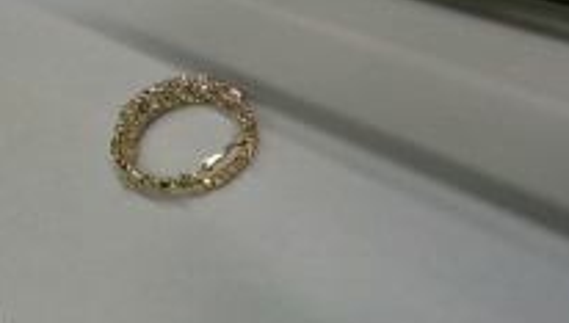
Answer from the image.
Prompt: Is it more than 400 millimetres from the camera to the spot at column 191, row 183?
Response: No

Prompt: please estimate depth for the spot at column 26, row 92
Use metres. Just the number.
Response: 0.213

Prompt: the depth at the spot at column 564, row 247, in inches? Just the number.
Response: 5.9

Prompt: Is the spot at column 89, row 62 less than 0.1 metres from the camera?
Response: No

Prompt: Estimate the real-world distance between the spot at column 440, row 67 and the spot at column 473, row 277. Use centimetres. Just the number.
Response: 7.6

